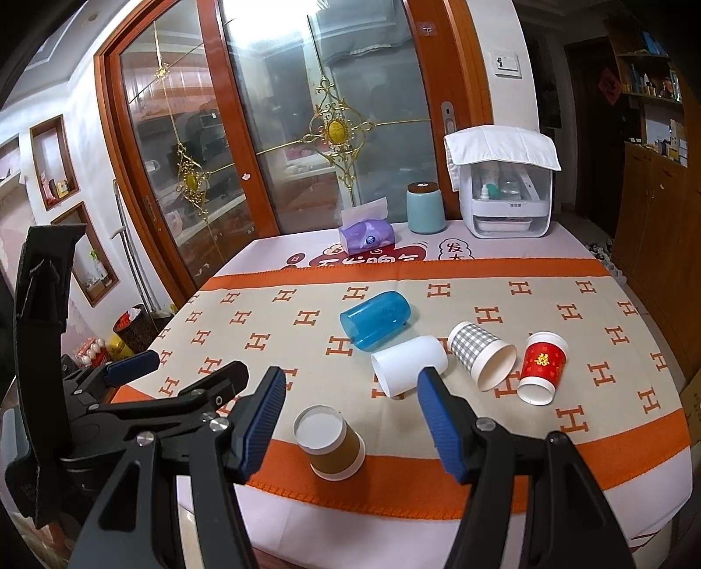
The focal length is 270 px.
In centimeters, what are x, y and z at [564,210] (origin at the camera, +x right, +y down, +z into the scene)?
(268.7, -114.2, 242.8)

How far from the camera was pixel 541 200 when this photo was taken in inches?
20.93

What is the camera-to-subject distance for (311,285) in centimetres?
62.2

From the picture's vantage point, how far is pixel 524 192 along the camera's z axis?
543 millimetres

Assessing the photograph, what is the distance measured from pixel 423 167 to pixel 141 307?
5.312ft

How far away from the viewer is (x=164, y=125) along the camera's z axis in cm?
77.9

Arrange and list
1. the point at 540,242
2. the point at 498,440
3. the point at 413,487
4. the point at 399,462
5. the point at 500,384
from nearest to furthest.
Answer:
the point at 498,440 → the point at 413,487 → the point at 399,462 → the point at 500,384 → the point at 540,242

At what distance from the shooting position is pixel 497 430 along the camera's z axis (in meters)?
0.070

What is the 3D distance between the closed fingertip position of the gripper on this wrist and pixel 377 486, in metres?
0.214

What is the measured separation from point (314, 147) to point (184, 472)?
0.906 metres

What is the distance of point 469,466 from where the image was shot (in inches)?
2.45

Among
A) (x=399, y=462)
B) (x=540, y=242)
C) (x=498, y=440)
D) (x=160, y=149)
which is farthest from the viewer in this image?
(x=160, y=149)

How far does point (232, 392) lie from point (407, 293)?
0.441 m

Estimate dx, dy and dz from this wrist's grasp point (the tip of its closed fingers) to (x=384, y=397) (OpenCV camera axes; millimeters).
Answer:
(44, 96, 222)

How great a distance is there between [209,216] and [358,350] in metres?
1.013

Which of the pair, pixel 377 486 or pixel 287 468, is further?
pixel 287 468

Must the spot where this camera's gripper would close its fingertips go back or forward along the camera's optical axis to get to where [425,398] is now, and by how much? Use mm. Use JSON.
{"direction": "back", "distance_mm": 23}

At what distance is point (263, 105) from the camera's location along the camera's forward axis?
0.689 meters

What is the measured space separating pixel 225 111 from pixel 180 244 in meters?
0.809

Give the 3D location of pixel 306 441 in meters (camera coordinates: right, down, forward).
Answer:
(-0.044, 0.139, 0.236)

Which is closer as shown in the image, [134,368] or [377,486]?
[134,368]

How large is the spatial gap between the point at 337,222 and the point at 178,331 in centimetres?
64.0

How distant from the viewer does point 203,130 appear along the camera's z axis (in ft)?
2.653

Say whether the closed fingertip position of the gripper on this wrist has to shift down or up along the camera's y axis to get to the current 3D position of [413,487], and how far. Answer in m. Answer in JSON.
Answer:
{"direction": "down", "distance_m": 0.171}

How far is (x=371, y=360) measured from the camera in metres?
0.409

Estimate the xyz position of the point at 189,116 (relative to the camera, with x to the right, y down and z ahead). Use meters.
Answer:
(-0.682, -0.779, 0.766)

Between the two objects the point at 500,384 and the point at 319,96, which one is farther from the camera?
the point at 319,96
